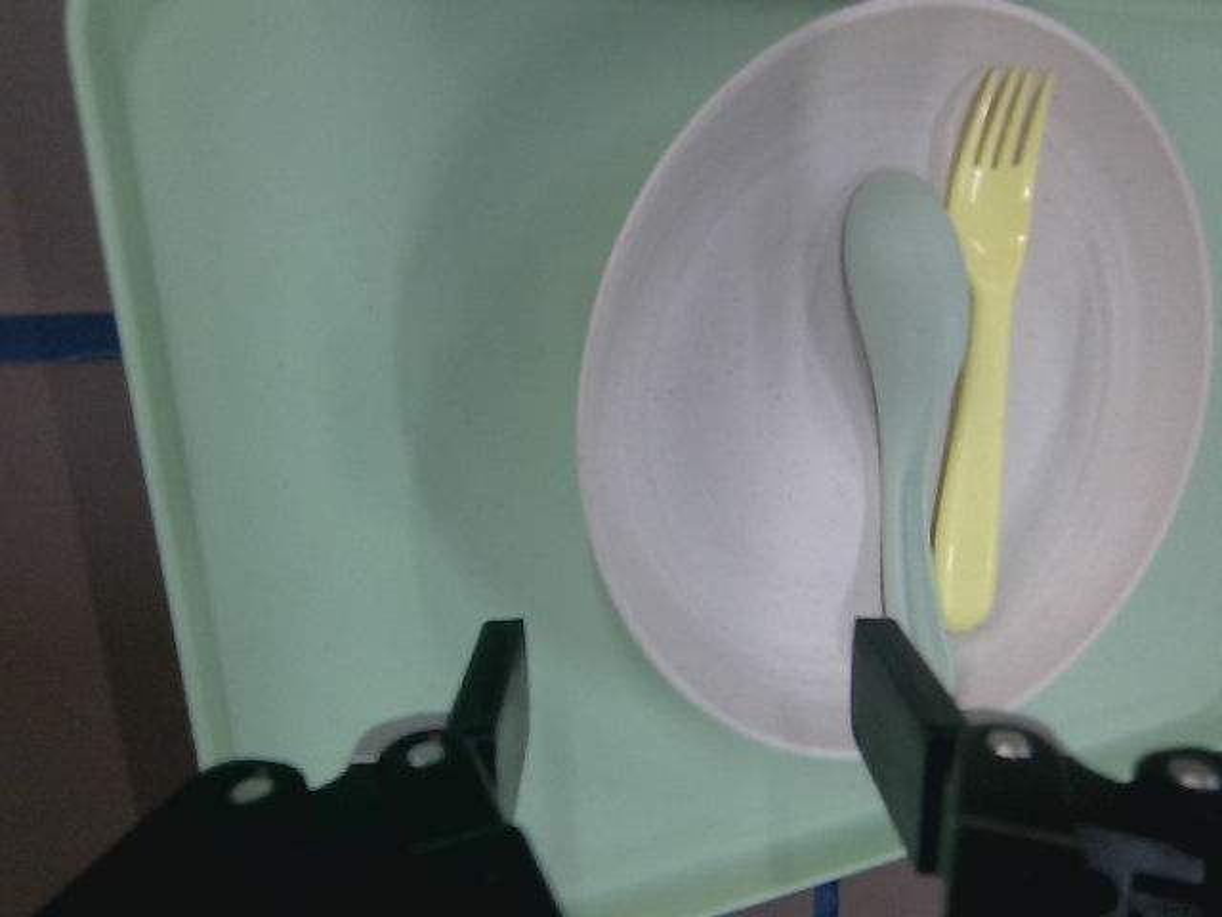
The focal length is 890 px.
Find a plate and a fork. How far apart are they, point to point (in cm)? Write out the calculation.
Plate: pixel (728, 447), depth ≈ 24.1 cm
Fork: pixel (1003, 132), depth ≈ 23.9 cm
Gap in the image plane ≈ 11.2 cm
Depth gap = 24.1 - 23.9 = 0.2 cm
Straight-line distance = √(gap in the image plane² + depth gap²) = √(11.2² + 0.2²) = 11.2 cm
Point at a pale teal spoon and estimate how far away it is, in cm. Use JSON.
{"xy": [905, 272], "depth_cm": 24.3}
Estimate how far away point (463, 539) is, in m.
0.221
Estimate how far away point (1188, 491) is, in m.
0.313
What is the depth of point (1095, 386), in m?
0.280
